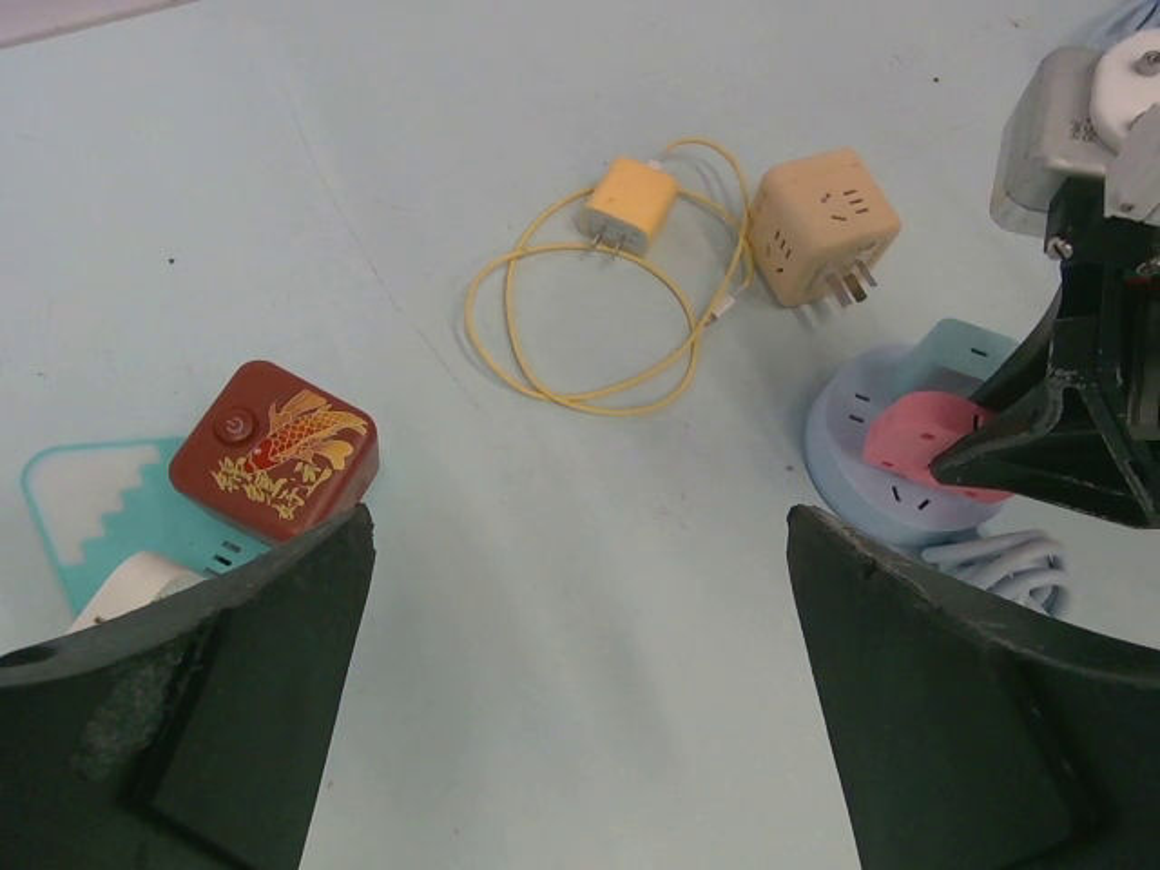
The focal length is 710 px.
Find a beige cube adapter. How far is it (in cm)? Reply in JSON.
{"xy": [825, 225], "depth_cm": 35.5}
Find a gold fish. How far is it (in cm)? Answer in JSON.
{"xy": [278, 448], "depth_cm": 25.3}
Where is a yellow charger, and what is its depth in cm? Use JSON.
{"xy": [629, 198], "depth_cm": 39.0}
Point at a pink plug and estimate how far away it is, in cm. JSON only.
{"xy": [916, 437], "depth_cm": 29.0}
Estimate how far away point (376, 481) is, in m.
0.34
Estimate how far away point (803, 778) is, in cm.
30.6
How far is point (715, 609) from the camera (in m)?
0.33
